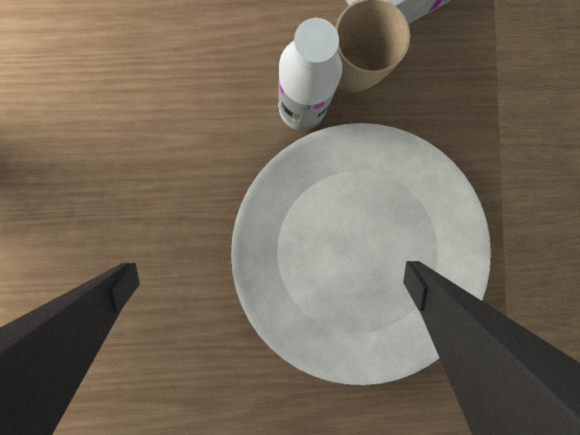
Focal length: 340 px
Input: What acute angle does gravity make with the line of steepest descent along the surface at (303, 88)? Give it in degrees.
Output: 24 deg.
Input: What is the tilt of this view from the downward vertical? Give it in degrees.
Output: 2 deg.
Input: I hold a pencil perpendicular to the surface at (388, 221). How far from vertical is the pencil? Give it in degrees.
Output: 0 deg.
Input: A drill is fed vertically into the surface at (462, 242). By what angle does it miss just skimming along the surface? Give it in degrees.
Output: 66 deg.
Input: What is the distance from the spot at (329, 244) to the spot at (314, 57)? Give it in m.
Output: 0.189 metres.
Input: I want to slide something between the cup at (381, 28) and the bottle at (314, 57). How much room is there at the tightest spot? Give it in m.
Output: 0.007 metres.
